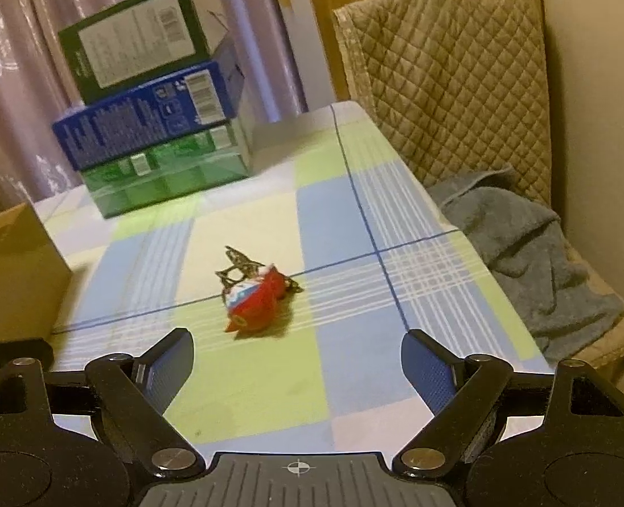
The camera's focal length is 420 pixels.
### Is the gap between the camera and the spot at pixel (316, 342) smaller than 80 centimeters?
Yep

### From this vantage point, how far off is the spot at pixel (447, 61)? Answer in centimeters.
70.2 centimeters

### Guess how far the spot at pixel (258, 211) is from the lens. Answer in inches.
21.8 inches

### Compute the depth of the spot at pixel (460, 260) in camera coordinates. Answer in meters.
0.390 meters

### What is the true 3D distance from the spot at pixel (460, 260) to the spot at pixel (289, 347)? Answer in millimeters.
179 millimeters

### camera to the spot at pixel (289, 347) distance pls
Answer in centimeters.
36.1 centimeters

